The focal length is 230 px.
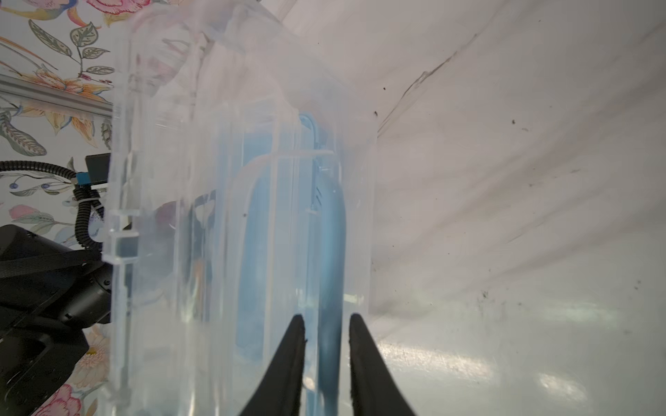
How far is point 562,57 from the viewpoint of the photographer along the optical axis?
0.614 feet

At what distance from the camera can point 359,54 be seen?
0.28 metres

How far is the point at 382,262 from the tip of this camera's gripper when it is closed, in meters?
0.18

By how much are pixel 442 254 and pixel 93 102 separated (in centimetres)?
94.1

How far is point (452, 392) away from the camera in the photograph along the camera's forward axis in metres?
0.22

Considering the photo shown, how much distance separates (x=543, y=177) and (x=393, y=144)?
130 mm

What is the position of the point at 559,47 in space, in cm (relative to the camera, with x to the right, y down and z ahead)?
(19.1, -11.3, 18.8)

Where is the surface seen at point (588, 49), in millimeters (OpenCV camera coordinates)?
(205, -106, 179)

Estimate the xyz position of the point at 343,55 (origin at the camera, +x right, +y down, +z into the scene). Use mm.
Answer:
(25, -168, 296)

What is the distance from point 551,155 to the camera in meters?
0.19

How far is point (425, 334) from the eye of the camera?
23.6 cm

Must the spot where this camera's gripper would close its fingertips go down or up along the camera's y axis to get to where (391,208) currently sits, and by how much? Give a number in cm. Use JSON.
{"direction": "up", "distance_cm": 3.9}

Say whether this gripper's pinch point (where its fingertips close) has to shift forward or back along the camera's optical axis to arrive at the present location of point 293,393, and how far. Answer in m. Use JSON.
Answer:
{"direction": "back", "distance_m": 0.027}

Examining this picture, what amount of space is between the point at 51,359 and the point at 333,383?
1.078ft

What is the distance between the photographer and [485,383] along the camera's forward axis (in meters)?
0.21

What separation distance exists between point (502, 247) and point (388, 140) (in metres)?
0.14

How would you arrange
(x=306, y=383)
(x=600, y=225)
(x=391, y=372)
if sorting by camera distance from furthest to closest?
(x=391, y=372) > (x=600, y=225) > (x=306, y=383)

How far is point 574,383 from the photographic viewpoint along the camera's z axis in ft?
0.59

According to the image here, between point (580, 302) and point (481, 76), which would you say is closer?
point (580, 302)

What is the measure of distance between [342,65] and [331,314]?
294mm

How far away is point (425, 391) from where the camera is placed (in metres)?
0.23

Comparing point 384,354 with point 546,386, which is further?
point 384,354

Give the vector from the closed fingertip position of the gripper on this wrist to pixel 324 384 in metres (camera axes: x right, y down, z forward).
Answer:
(0.001, 0.002, -0.025)

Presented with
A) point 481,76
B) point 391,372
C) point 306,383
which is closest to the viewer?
point 306,383

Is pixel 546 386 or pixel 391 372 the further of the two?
pixel 391 372

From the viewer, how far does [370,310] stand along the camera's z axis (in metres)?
0.27

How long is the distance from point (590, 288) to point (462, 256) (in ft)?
0.28
